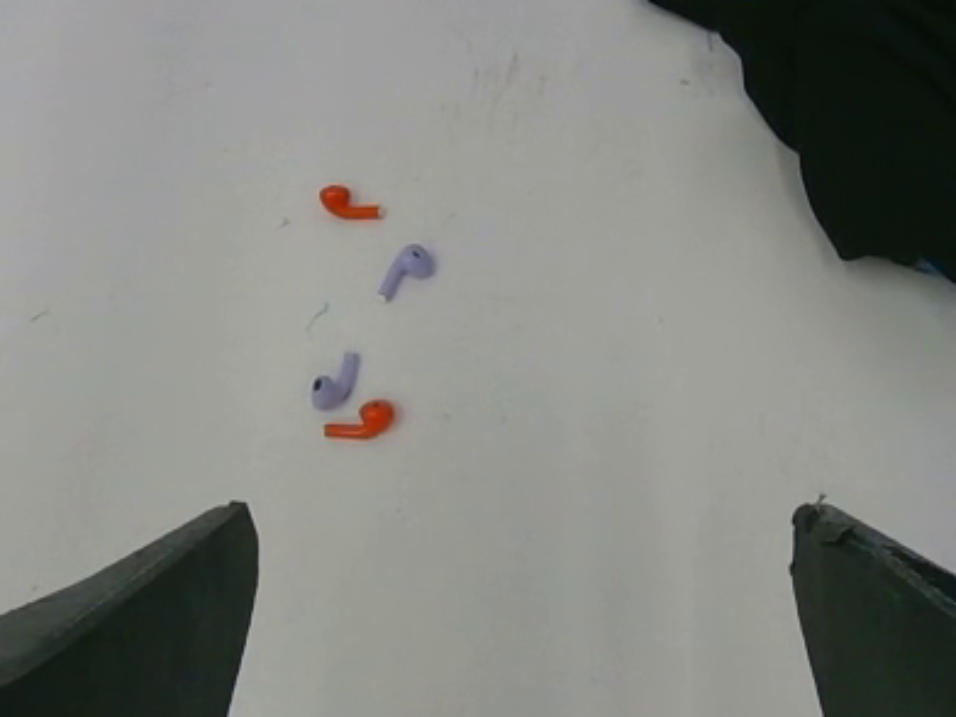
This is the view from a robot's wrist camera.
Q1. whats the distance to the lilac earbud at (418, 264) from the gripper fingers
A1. roughly 326 mm

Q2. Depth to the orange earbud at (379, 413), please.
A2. Somewhere near 424 mm.

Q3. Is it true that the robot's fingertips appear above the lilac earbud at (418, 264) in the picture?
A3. No.

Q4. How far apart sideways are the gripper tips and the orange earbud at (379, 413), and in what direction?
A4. Something like 66 mm left.

